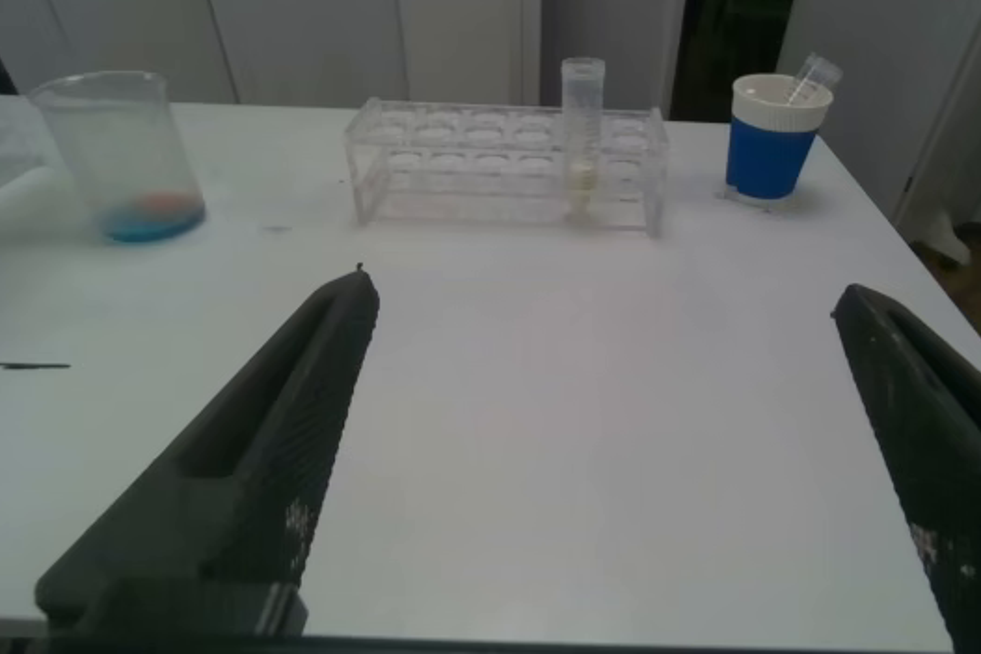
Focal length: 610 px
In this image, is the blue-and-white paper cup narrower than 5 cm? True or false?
False.
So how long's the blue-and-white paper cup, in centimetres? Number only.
10.2
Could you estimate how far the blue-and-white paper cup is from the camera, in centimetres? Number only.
47.0
